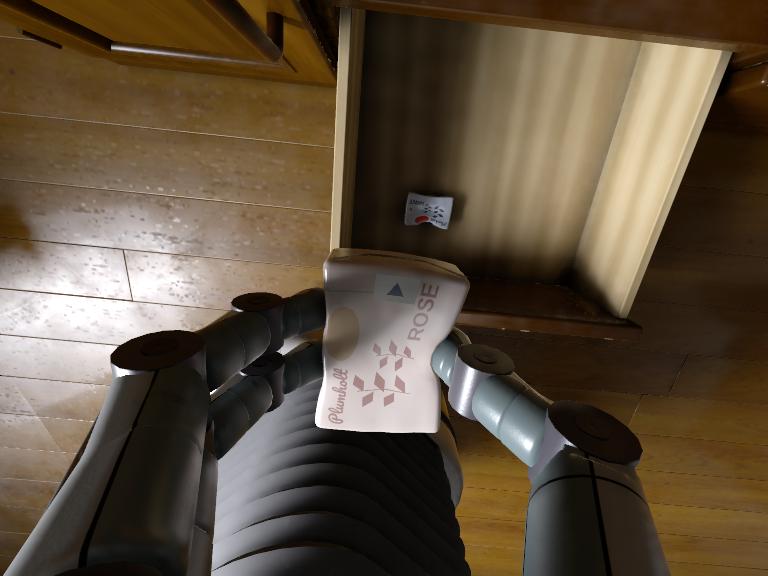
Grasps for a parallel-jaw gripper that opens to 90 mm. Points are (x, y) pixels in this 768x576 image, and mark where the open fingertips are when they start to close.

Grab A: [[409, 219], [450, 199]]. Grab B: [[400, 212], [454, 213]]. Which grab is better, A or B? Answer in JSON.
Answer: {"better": "B", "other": "finger_hits_object"}

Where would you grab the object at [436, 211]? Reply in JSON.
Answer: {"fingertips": [[424, 228], [430, 188]]}

